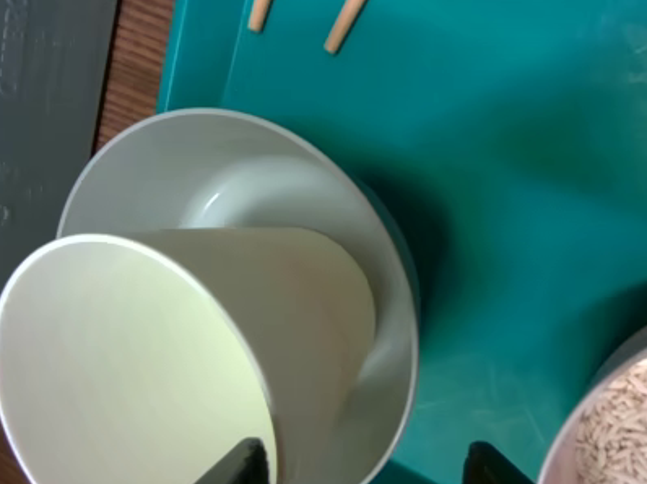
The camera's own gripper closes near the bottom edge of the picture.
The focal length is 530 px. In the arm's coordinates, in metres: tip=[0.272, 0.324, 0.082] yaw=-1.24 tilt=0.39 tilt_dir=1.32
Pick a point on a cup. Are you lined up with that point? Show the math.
Cup: pixel (184, 335)
Going straight down, the gripper lands at: (414, 383)
Gap right in the image ~ -0.062 m
Gap up in the image ~ 0.008 m
Image right, in the arm's axes = (cos(yaw), sin(yaw)) = (cos(-1.24), sin(-1.24)) = (0.325, -0.946)
Image up, in the arm's axes = (-sin(yaw), cos(yaw)) = (0.946, 0.325)
Move = gap right * image right + gap up * image up = -0.062 * (0.325, -0.946) + 0.008 * (0.946, 0.325) = (-0.013, 0.061) m
Goal = tip + move = (0.272, 0.324) + (-0.013, 0.061) = (0.259, 0.385) m
Distance to move = sqrt((-0.013)**2 + 0.061**2) = 0.062 m
Lined up (within 0.02 m)? 0.062 >= 0.02, so no
